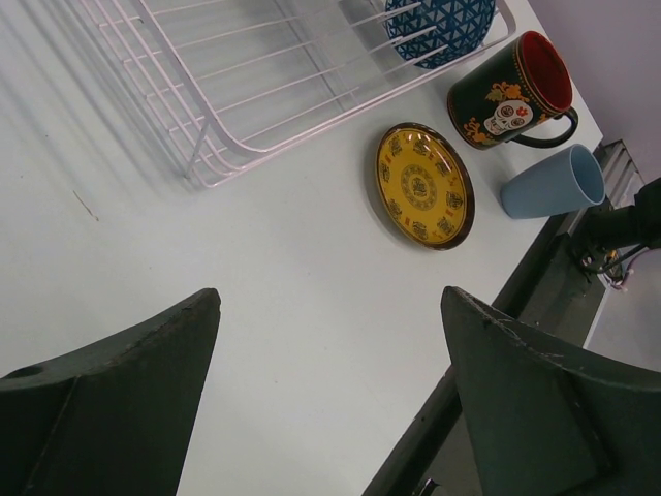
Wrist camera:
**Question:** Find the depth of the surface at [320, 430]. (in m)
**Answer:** 0.326 m.

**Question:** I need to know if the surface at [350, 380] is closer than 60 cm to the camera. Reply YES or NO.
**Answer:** YES.

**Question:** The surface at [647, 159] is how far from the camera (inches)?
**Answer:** 32.1 in.

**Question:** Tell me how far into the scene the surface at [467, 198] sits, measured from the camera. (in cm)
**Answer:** 48.3 cm.

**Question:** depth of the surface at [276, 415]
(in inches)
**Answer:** 12.2 in.

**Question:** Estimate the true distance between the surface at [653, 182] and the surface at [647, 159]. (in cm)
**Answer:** 32.5 cm.

